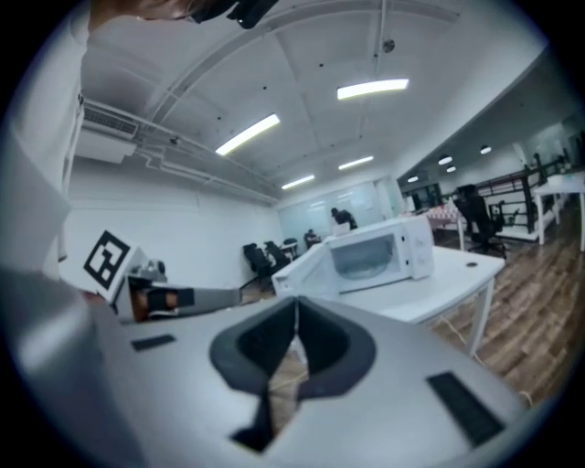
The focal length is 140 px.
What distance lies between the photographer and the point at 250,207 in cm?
479.4

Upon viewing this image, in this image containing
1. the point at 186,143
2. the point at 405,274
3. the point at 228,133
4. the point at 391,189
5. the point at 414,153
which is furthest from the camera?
the point at 391,189

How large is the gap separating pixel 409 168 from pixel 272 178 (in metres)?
5.106

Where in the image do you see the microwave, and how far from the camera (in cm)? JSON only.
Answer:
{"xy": [374, 255], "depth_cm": 72.7}

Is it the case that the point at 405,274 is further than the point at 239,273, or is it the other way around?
the point at 239,273

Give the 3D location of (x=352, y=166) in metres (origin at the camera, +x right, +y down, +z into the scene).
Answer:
(2.346, -2.631, 5.238)

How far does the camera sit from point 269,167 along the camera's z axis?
508.3 cm

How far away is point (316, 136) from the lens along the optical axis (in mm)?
3860

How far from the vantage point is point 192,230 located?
8.579ft

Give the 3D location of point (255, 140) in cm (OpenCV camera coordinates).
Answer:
(-112.0, -246.1, 332.2)

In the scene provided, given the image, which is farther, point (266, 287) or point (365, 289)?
point (266, 287)

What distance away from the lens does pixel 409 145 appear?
310.6 cm

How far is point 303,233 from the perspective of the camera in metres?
5.915

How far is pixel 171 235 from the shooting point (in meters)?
2.156

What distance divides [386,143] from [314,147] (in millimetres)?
2874

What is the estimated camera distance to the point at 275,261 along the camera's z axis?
362.8 cm

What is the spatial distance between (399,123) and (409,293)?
5080mm

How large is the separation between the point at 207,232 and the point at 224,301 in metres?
3.480
